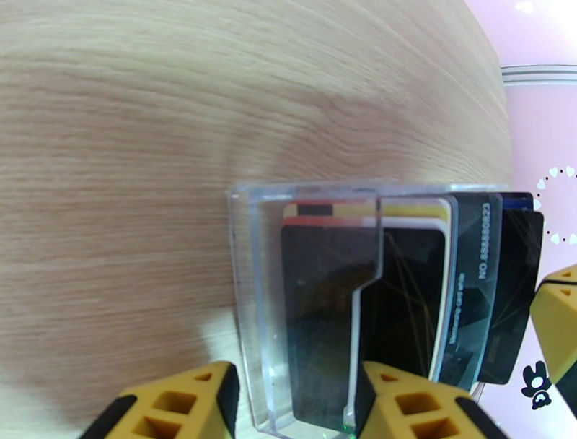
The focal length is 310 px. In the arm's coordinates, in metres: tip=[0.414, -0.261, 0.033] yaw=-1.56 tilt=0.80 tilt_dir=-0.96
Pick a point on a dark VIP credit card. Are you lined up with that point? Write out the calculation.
Dark VIP credit card: pixel (479, 209)
Spot straight below the gripper: (261, 354)
Gap right in the picture ≈ 0.052 m
Gap up in the picture ≈ 0.054 m
Picture right, in the arm's axes = (cos(yaw), sin(yaw)) = (cos(-1.56), sin(-1.56)) = (0.011, -1.000)
Picture up, in the arm's axes = (-sin(yaw), cos(yaw)) = (1.000, 0.011)
Move = gap right × picture right + gap up × picture up = 0.052 × (0.011, -1.000) + 0.054 × (1.000, 0.011) = (0.055, -0.051) m
Target = tip + move = (0.414, -0.261) + (0.055, -0.051) = (0.469, -0.312) m
Distance to move = √(0.055² + (-0.051)²) = 0.075 m
Lined up (within 0.02 m)? 0.075 ≥ 0.02, so no
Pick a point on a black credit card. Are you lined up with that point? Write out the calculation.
Black credit card: pixel (521, 235)
Spot straight below the gripper: (261, 354)
Gap right in the picture ≈ 0.083 m
Gap up in the picture ≈ 0.043 m
Picture right, in the arm's axes = (cos(yaw), sin(yaw)) = (cos(-1.56), sin(-1.56)) = (0.011, -1.000)
Picture up, in the arm's axes = (-sin(yaw), cos(yaw)) = (1.000, 0.011)
Move = gap right × picture right + gap up × picture up = 0.083 × (0.011, -1.000) + 0.043 × (1.000, 0.011) = (0.044, -0.083) m
Target = tip + move = (0.414, -0.261) + (0.044, -0.083) = (0.458, -0.344) m
Distance to move = √(0.044² + (-0.083)²) = 0.094 m
Lined up (within 0.02 m)? 0.094 ≥ 0.02, so no
